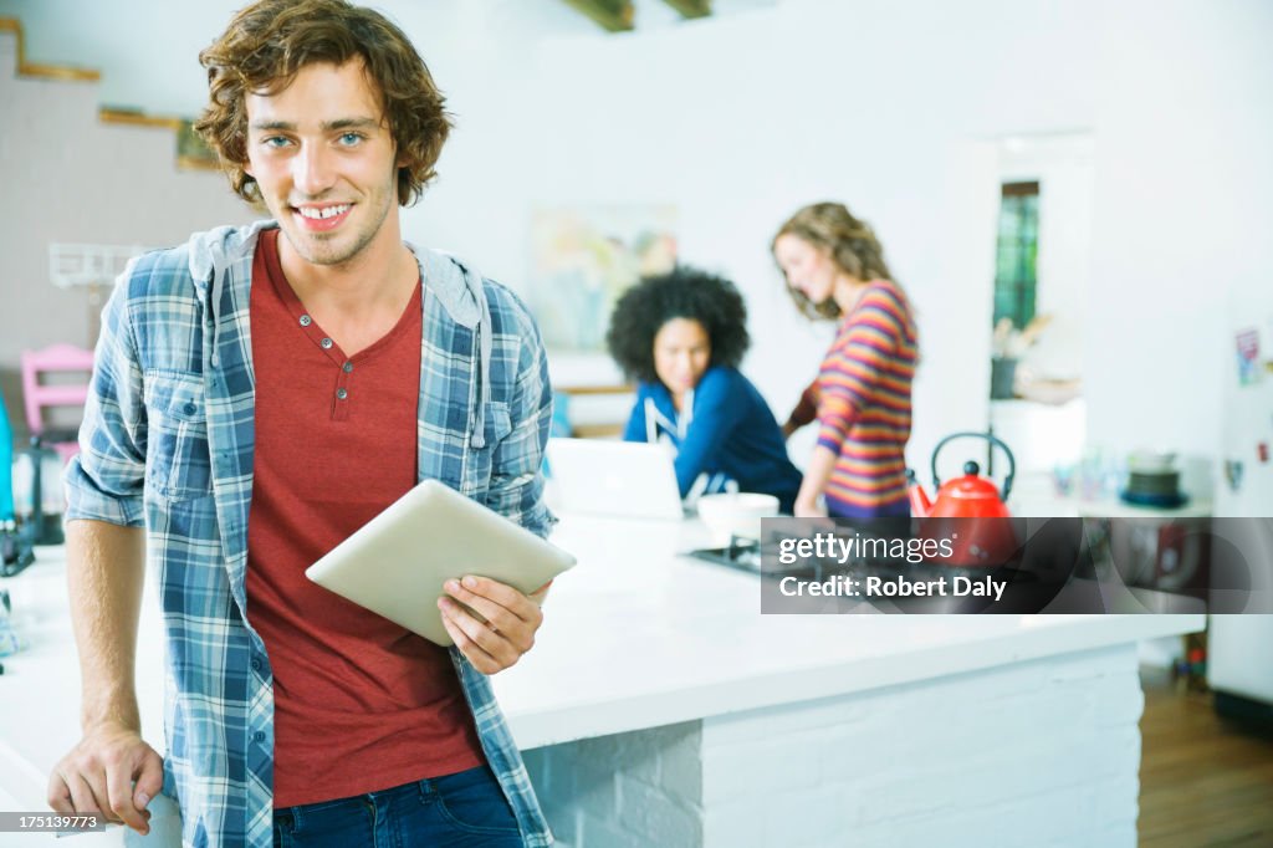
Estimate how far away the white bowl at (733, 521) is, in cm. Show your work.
Endpoints: (698, 518), (779, 511)
True size ≈ 16.0 cm
Size in the image = sqrt((779 - 698)^2 + (518 - 511)^2) = 81 px
Focal length ≈ 1190 px
Depth = focal length * true size / size in the image = 1190 * 16.0 / 81 = 235.1 cm
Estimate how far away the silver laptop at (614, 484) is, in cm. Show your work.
Endpoints: (547, 480), (678, 489)
True size ≈ 29.9 cm
Size in the image = sqrt((678 - 547)^2 + (489 - 480)^2) = 131 px
Depth = focal length * true size / size in the image = 1190 * 29.9 / 131 = 271.6 cm
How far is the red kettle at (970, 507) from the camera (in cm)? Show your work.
Endpoints: (963, 432), (963, 567)
True size ≈ 22.1 cm
Size in the image = 567 - 432 = 135 px
Depth = focal length * true size / size in the image = 1190 * 22.1 / 135 = 194.8 cm
